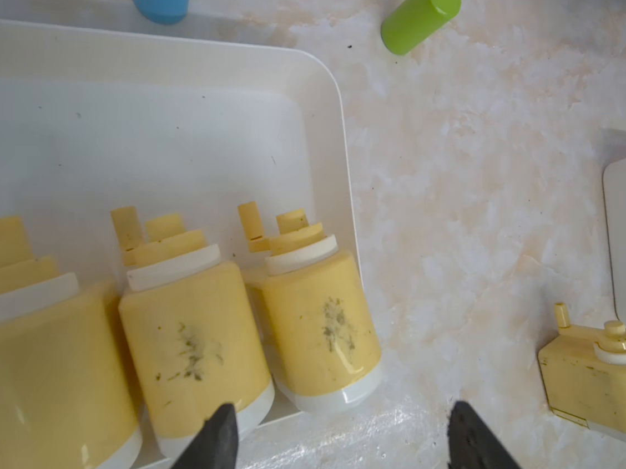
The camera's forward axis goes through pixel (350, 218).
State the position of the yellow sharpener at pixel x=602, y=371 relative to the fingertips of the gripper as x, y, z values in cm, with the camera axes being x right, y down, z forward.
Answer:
(20.0, 6.6, 19.8)
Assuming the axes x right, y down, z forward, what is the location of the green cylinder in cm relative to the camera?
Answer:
(5.4, -12.9, 25.0)
